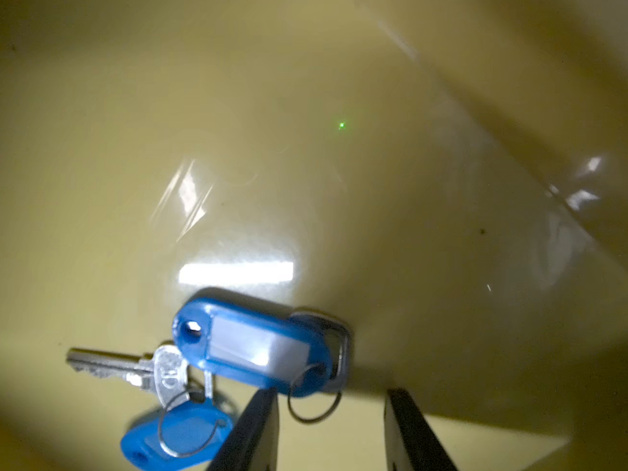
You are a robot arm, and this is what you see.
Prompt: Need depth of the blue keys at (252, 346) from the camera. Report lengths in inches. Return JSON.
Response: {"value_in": 3.9}

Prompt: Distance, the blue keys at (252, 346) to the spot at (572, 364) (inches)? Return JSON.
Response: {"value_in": 3.5}

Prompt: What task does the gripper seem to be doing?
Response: Picking up tagged keys

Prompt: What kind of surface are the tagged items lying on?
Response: A shiny yellowish surface

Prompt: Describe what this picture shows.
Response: A dark two-fingered gripper is positioned near keys with blue plastic tags and metal rings on a glossy yellowish surface, with a small green light spot visible above them.

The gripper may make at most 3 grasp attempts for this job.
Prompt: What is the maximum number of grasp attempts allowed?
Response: 3 attempts

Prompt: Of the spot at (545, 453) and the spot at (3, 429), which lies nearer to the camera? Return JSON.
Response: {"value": "spot at (545, 453)"}

